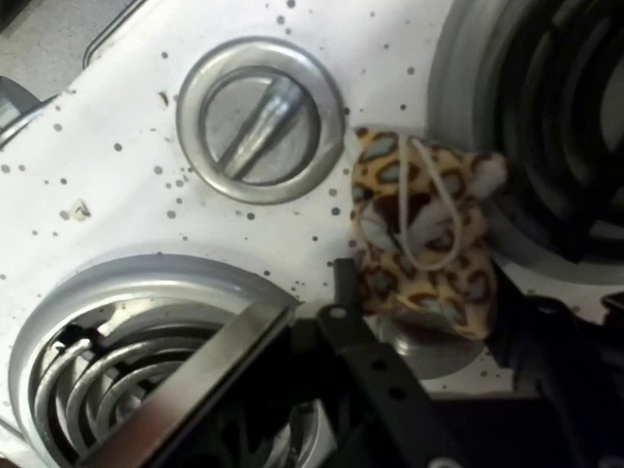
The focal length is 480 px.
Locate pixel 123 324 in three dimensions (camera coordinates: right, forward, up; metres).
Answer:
(-0.072, 0.186, -0.034)

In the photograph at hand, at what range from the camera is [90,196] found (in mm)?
173

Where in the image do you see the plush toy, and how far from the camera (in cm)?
(425, 223), 13.9 cm

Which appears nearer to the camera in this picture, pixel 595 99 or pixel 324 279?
pixel 595 99

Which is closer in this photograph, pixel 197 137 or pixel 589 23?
pixel 589 23

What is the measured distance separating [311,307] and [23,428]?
13.3 centimetres

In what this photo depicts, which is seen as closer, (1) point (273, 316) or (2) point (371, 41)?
(1) point (273, 316)

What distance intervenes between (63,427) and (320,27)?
0.188m

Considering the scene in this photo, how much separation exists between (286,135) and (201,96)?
2.9 cm

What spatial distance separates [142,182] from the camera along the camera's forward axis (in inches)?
6.70

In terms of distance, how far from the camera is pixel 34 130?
6.45 inches

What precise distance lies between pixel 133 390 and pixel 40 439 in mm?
48

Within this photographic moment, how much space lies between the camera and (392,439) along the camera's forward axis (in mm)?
81

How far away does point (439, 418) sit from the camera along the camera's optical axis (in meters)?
0.082

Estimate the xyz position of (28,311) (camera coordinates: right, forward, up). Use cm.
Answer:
(-11.1, 19.4, -3.0)

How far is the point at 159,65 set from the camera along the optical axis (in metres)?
0.153

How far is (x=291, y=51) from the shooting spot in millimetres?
148

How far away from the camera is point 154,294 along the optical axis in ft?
0.580
